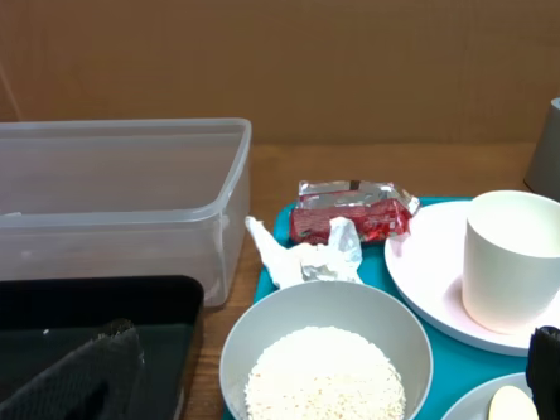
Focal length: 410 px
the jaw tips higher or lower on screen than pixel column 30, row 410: higher
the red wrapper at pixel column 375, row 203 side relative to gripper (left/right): right
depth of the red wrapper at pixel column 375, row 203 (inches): 15
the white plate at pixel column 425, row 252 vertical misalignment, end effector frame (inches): 5 down
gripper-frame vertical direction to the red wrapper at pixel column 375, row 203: down
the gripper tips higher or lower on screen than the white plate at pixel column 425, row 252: lower
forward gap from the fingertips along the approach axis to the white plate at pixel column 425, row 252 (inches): 10
